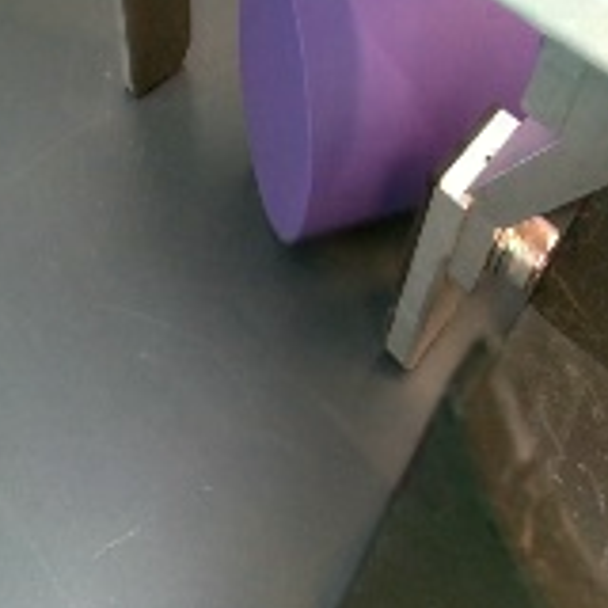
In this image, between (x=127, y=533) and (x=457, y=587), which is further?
(x=127, y=533)

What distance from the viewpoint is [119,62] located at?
0.168 metres

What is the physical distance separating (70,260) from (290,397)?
58 millimetres

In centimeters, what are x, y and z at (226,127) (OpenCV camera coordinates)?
(-2.2, -3.6, 16.2)

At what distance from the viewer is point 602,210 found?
5.18 inches

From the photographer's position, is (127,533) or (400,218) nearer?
(127,533)

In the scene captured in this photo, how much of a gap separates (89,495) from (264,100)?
72 mm

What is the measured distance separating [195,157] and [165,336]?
0.043 meters

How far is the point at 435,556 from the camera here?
55mm

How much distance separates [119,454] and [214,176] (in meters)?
0.061

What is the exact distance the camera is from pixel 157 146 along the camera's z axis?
156mm

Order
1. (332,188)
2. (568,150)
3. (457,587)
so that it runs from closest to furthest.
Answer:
(457,587) → (568,150) → (332,188)

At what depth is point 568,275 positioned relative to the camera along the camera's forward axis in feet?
0.443

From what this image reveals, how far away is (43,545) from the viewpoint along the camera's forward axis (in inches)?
4.21

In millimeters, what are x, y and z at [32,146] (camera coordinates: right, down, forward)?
(-72, -31, 150)

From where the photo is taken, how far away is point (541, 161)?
103 mm

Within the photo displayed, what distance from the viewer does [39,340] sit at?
0.125 meters

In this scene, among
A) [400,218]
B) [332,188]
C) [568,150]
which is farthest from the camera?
[400,218]

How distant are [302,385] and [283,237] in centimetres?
2.6

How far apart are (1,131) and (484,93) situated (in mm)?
120

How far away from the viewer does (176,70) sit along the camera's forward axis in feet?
0.555

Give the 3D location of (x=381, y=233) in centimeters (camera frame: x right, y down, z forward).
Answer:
(1.9, -1.3, 15.2)

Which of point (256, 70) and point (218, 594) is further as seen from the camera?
point (256, 70)
